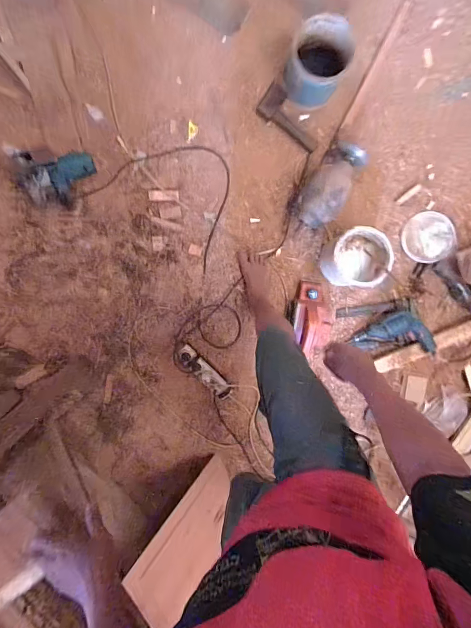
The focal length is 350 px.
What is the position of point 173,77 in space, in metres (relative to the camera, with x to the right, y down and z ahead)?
(-0.232, -0.886, 1.327)

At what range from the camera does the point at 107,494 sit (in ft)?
4.748

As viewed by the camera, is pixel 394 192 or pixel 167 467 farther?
pixel 167 467

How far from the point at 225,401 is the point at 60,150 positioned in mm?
1119

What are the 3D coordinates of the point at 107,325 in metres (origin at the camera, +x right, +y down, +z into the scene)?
(-0.501, 0.044, 1.383)

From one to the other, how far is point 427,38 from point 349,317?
3.474 ft

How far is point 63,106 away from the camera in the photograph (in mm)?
1370

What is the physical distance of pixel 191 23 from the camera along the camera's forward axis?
1326mm

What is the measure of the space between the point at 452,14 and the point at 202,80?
94.7 cm

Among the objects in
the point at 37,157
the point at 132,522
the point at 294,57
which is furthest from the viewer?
the point at 132,522

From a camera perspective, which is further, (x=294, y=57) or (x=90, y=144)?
(x=90, y=144)

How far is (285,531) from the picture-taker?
413 mm

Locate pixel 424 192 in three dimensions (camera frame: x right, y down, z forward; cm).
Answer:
(71.6, -46.0, 134.5)

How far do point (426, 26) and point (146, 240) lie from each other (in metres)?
1.293

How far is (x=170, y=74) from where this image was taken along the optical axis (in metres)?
1.331

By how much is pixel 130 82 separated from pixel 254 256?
2.641 ft

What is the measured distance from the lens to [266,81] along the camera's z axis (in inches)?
50.06

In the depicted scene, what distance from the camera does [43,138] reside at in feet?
4.314

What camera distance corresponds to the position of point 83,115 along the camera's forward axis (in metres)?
1.342

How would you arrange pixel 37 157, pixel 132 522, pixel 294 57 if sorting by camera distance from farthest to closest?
1. pixel 132 522
2. pixel 37 157
3. pixel 294 57

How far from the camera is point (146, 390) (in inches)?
56.78

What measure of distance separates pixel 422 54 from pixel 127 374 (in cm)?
163.5
